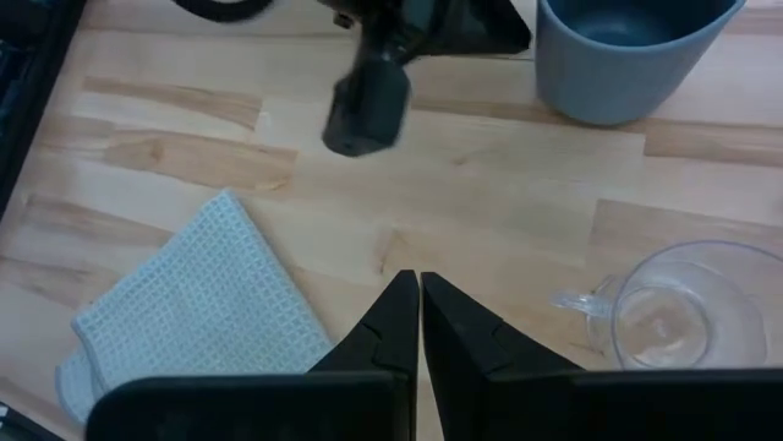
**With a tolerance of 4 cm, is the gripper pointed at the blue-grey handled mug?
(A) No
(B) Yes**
A

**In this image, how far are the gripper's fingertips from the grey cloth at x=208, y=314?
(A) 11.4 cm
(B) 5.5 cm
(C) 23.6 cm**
C

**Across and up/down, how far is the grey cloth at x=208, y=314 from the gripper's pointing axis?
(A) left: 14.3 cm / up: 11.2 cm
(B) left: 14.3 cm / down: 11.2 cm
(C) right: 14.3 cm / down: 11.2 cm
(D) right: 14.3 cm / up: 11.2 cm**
B

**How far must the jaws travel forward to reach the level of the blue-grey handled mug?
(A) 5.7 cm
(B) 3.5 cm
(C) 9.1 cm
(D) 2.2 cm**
C

